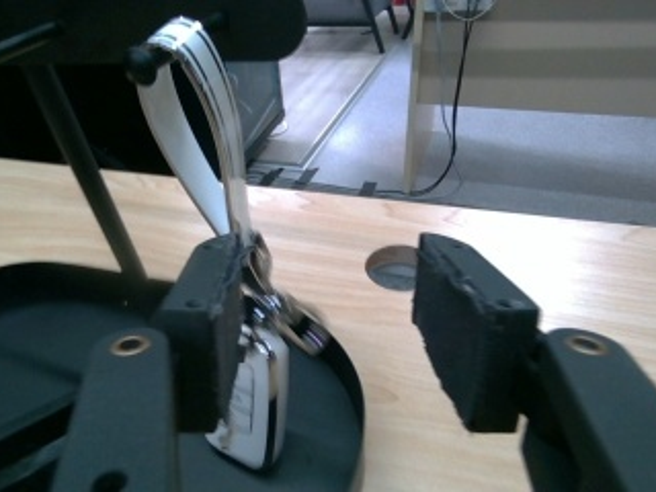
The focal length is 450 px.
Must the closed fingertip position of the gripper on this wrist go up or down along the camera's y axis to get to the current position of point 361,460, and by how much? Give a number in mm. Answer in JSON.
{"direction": "down", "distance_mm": 80}

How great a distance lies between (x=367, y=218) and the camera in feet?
1.20

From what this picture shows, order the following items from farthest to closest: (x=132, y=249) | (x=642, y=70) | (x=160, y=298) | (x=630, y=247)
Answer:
(x=642, y=70) > (x=630, y=247) > (x=160, y=298) > (x=132, y=249)

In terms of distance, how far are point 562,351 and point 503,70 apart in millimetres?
1270

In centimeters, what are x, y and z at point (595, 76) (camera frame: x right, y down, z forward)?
(63.1, -40.1, 110.1)

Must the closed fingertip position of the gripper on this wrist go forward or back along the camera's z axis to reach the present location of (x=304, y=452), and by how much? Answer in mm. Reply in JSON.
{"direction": "forward", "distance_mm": 93}

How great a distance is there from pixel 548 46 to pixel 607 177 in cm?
75.3

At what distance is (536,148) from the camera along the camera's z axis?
183.1 cm

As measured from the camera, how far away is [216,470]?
20.0 centimetres

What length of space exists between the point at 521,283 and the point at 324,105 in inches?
85.10

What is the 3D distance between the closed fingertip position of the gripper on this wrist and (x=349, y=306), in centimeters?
17.9

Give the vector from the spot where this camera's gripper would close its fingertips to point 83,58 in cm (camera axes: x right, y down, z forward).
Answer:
(-8.7, -7.5, 3.8)

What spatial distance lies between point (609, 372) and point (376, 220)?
302 millimetres

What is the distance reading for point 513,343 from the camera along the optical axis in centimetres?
7.3

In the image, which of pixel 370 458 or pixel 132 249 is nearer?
pixel 370 458

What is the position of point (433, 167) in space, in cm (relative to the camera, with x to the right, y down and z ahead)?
(40.2, -30.3, 175.0)

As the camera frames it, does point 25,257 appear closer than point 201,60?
No

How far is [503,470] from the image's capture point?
205 millimetres

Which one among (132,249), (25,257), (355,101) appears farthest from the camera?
(355,101)

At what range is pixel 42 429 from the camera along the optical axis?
61 mm

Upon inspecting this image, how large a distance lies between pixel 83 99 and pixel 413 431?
1.50 meters

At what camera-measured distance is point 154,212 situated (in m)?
0.39

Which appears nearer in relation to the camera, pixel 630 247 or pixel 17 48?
pixel 17 48

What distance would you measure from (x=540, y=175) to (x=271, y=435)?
67.85 inches

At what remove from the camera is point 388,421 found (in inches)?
8.86

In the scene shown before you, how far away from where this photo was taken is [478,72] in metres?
1.21

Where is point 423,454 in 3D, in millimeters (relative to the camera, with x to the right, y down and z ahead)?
(44, 98, 212)
